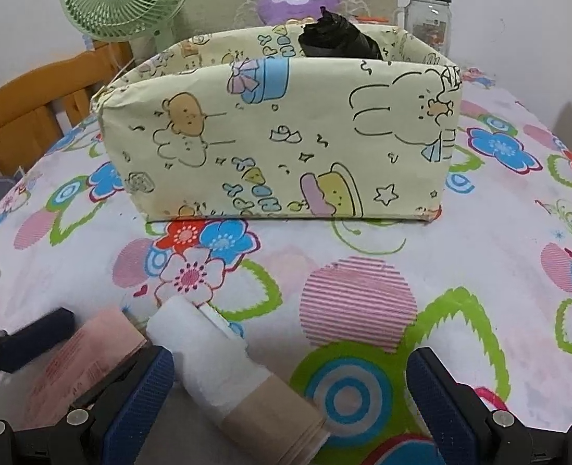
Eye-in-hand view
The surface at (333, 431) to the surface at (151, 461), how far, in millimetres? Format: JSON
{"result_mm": 79}
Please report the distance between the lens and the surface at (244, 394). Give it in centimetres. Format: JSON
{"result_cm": 10.8}
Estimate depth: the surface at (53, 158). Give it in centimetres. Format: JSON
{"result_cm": 35.2}
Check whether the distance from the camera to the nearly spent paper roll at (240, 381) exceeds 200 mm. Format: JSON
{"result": false}
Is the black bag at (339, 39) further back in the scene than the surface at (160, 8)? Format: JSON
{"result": false}
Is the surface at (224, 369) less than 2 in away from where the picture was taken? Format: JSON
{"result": false}
